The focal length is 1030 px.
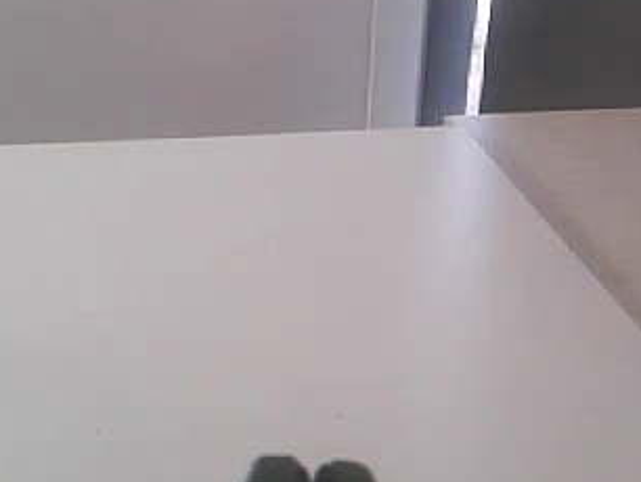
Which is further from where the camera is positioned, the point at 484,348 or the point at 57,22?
the point at 57,22

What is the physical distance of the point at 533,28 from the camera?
105.4cm

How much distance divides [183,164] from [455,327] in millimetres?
252

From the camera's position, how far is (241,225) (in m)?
0.604

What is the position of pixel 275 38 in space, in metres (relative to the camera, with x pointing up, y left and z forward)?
(0.204, 0.045, 1.045)

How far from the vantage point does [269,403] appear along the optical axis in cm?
44.9

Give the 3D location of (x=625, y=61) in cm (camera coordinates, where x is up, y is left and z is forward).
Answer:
(18.6, -31.7, 108.6)

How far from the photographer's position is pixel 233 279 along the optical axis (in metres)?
0.546

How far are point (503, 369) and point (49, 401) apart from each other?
0.204 m

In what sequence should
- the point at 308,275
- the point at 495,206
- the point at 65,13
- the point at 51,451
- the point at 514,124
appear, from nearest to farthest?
the point at 51,451 < the point at 308,275 < the point at 495,206 < the point at 514,124 < the point at 65,13

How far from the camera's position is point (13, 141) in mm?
1031

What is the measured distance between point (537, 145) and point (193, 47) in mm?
411

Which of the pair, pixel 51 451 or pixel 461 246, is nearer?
pixel 51 451

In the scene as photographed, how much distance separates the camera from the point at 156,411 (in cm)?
44.2

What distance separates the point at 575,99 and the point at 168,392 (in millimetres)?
755

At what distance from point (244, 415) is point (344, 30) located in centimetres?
68.5

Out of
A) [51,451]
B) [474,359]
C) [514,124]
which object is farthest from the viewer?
[514,124]

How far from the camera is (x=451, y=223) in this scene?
0.612 meters

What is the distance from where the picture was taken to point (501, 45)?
1.055 m

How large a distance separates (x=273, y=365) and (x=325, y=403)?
0.124 ft

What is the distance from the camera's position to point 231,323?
0.506 meters

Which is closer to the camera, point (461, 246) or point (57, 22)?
point (461, 246)

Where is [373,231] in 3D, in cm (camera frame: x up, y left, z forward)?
(0.5, -3.1, 59.9)
